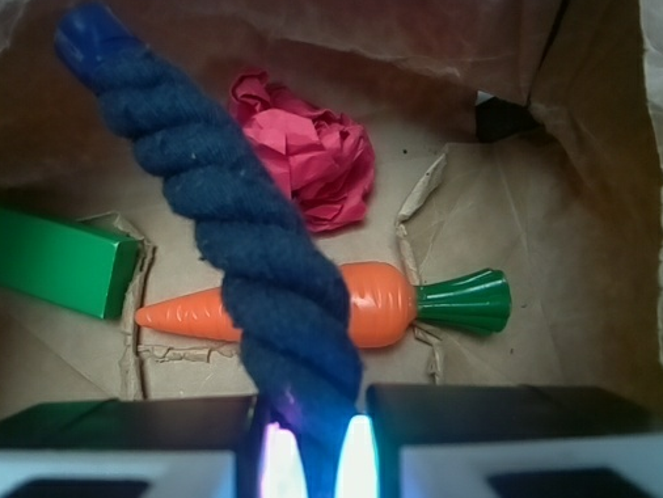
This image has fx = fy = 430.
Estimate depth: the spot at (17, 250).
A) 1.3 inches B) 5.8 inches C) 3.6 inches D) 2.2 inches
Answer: B
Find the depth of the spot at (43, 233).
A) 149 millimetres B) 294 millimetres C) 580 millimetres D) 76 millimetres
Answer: A
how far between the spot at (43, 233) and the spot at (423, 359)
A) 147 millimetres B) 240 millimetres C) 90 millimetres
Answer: A
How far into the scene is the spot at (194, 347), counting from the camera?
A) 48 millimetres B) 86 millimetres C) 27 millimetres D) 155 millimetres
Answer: D
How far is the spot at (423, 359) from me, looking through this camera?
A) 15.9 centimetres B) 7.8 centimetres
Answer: A
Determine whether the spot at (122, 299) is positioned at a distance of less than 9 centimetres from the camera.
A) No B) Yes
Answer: A
